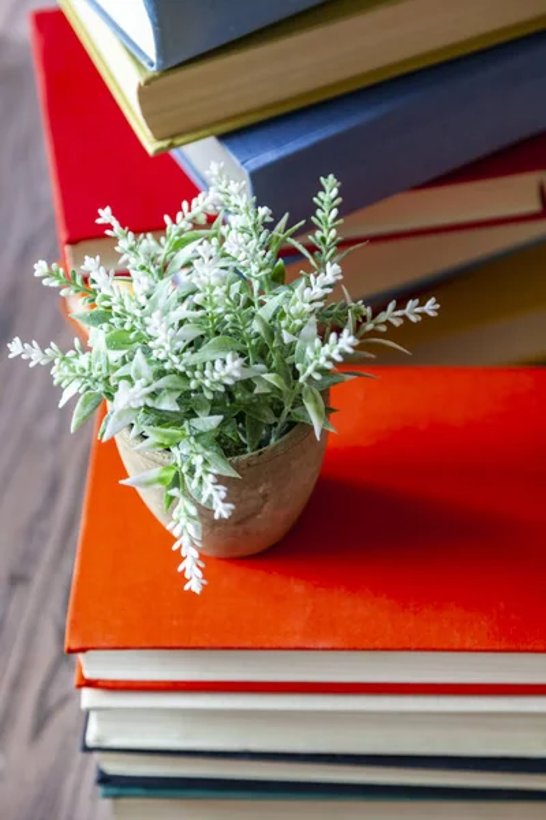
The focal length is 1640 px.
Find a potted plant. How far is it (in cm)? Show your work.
Pixel: (214, 365)
Endpoints: (198, 591), (231, 181)
Size in pixels = sqrt((231 - 198)**2 + (591 - 181)**2) = 411 px
Physical size ~ 14.9 cm
Depth = focal length * physical size / size in pixels = 1640 * 14.9 / 411 = 59.5 cm
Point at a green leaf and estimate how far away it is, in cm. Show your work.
Pixel: (314, 407)
Endpoints: (307, 384), (320, 438)
Size in pixels = sqrt((320 - 307)**2 + (438 - 384)**2) = 56 px
Physical size ~ 1.9 cm
Depth = focal length * physical size / size in pixels = 1640 * 1.9 / 56 = 55.6 cm
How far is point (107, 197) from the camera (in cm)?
75.4
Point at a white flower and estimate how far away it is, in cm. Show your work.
Pixel: (33, 353)
Endpoints: (8, 347), (59, 357)
Size in pixels = sqrt((59 - 8)**2 + (357 - 347)**2) = 52 px
Physical size ~ 1.8 cm
Depth = focal length * physical size / size in pixels = 1640 * 1.8 / 52 = 56.8 cm
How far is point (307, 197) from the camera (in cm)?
71.2
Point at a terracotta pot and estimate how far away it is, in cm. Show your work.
Pixel: (250, 492)
Endpoints: (144, 500), (313, 487)
Size in pixels = sqrt((313 - 144)**2 + (500 - 487)**2) = 169 px
Physical size ~ 6.4 cm
Depth = focal length * physical size / size in pixels = 1640 * 6.4 / 169 = 62.1 cm
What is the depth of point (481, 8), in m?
0.701
